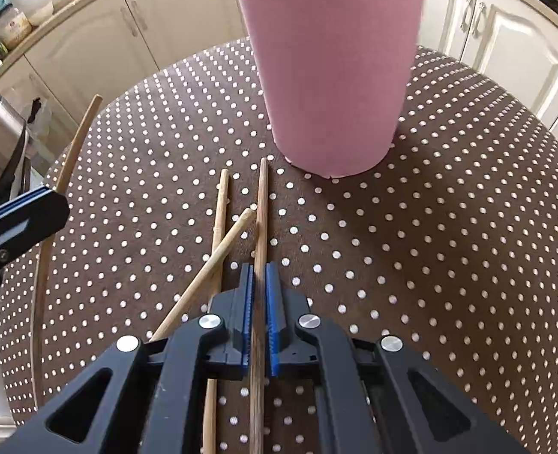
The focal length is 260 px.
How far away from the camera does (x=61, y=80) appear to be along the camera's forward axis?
24.66 inches

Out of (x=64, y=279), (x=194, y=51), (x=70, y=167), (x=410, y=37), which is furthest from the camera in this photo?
(x=194, y=51)

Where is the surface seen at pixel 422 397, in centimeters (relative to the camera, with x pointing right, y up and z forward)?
(4.0, -4.7, 5.3)

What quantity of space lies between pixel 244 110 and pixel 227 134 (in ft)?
0.080

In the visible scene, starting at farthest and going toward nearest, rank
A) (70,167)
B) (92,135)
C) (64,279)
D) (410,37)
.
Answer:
1. (92,135)
2. (64,279)
3. (70,167)
4. (410,37)

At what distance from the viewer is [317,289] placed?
122 mm

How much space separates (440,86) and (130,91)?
0.291 m

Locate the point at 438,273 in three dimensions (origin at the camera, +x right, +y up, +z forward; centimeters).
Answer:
(8.2, -2.6, 11.7)

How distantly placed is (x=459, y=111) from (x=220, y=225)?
194 mm

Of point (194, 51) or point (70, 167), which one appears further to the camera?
point (194, 51)

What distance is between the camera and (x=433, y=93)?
16.6 centimetres

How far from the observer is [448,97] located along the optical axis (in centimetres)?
16.3

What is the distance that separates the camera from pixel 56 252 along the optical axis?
14.4cm

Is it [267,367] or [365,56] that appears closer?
[365,56]

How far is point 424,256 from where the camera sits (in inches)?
4.80

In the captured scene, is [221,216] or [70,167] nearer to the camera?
[70,167]

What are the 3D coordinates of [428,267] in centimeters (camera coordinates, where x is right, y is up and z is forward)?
(7.7, -2.2, 11.9)

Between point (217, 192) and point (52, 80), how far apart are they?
1063 millimetres

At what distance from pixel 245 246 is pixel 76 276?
121 millimetres

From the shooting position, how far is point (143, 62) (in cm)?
81.8

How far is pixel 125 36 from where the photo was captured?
0.676 metres

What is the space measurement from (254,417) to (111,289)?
10.7 cm

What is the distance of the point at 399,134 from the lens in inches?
6.03
